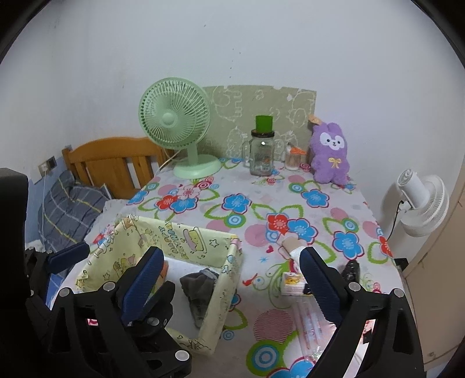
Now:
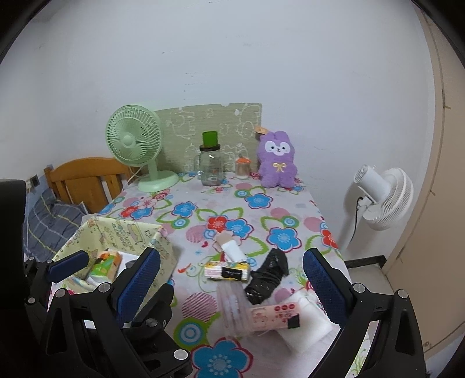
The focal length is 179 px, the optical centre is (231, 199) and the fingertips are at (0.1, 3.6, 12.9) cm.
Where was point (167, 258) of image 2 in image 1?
[237, 272]
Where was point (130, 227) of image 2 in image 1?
[187, 234]
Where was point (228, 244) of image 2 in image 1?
[298, 250]
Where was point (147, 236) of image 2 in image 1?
[211, 246]
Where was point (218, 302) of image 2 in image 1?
[294, 320]
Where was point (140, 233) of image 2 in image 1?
[202, 242]
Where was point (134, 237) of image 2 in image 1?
[191, 245]
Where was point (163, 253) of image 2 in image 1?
[236, 268]
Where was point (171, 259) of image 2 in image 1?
[238, 272]
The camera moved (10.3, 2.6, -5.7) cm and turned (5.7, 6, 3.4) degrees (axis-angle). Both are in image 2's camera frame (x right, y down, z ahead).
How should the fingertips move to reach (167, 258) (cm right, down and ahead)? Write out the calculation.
Match in image 1: (237, 272)
Lens distortion: too large to triangulate
Estimated depth ~ 29.0 cm
Right of the camera ~ -11.2 cm
Down from the camera ~ 10.4 cm
Offset = (right, down, depth) - fingertips = (-11.2, 10.4, 29.0) - (0.1, 3.6, 12.9) = (-11.3, 6.8, 16.1) cm
Between the fingers? no
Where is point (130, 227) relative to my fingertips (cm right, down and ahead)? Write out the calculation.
Match in image 1: (187, 234)
Lens distortion: too large to triangulate
Estimated depth ~ 29.4 cm
Right of the camera ~ -18.9 cm
Down from the camera ~ 5.3 cm
Offset = (right, down, depth) - fingertips = (-18.9, 5.3, 29.4) - (0.1, 3.6, 12.9) = (-19.0, 1.7, 16.5) cm
Between the fingers? no
